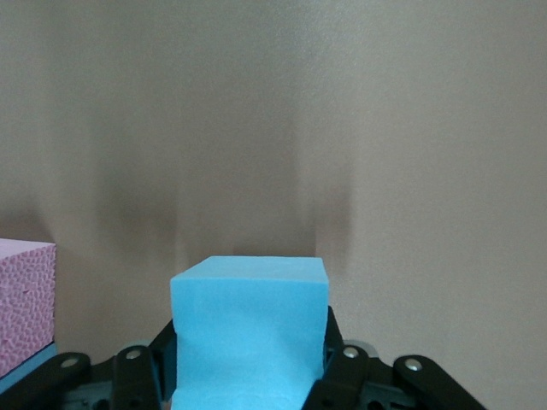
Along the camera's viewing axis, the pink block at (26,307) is 6.8 in out.
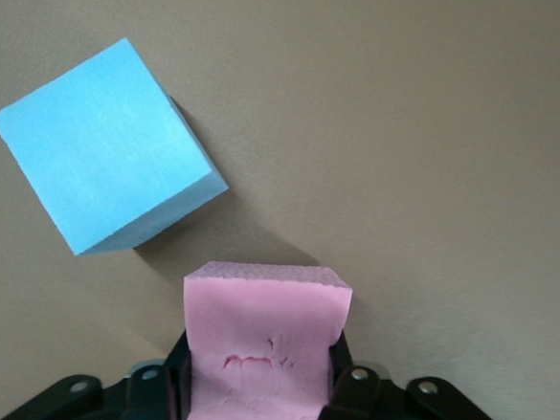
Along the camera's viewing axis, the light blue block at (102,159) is 5.4 in out.
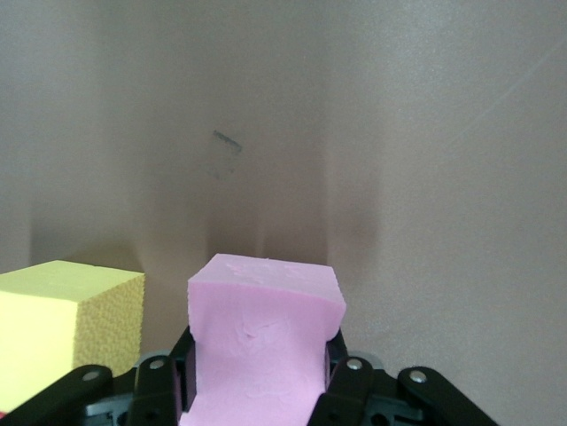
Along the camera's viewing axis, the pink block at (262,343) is 5.1 in out.
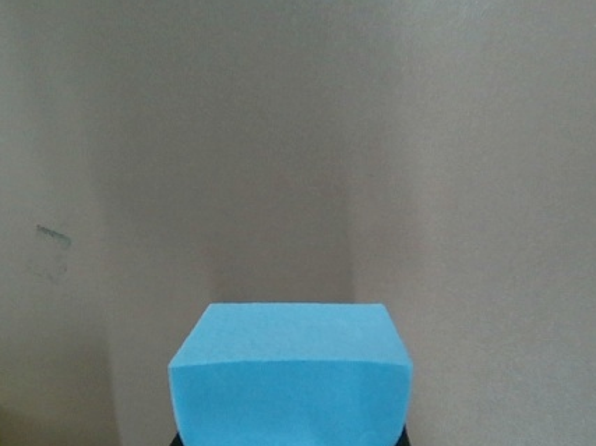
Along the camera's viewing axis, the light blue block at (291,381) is 5.0 in out.
